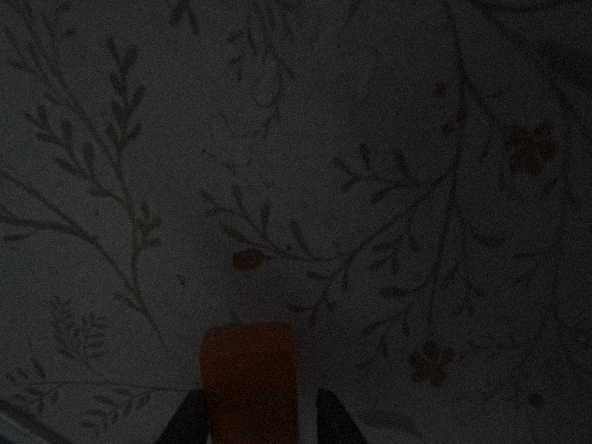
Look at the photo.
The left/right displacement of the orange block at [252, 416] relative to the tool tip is 0.2 centimeters to the left.
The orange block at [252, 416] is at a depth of 9.2 centimeters.
